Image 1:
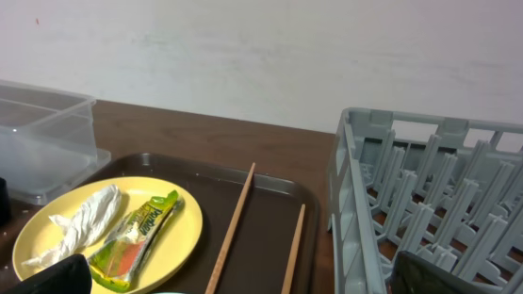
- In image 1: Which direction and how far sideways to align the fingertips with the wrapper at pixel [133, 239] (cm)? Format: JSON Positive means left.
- {"left_cm": 10.7}
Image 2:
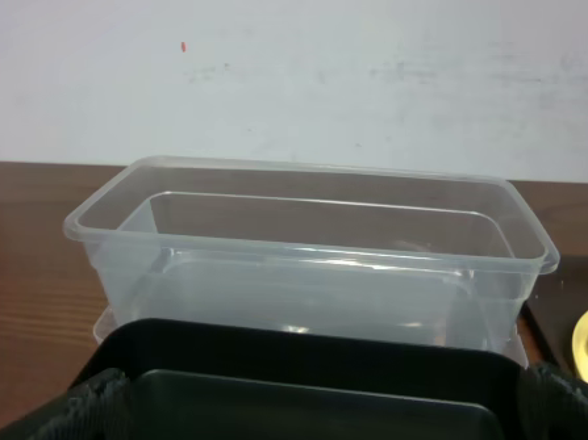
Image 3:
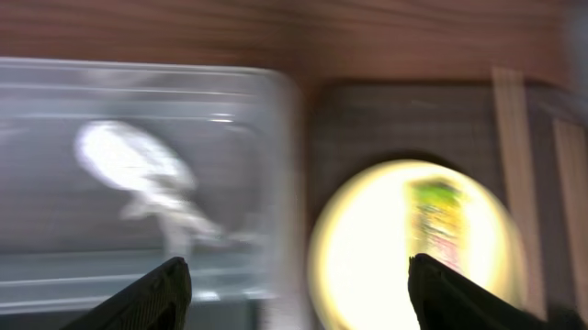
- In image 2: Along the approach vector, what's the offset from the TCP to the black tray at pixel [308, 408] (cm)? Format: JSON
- {"answer_cm": 12.9}
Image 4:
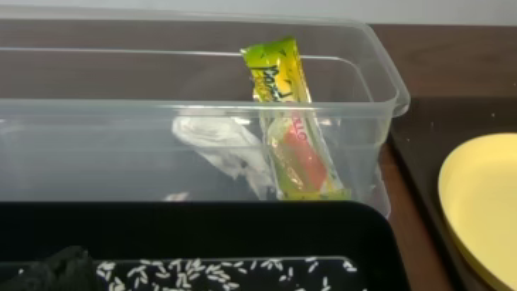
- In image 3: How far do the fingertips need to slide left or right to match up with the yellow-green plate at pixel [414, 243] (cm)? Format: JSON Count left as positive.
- {"left_cm": -11.2}
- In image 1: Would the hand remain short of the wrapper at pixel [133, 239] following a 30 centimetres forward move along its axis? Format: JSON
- {"answer": false}
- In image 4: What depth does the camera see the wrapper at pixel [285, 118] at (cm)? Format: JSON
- {"answer_cm": 26.2}
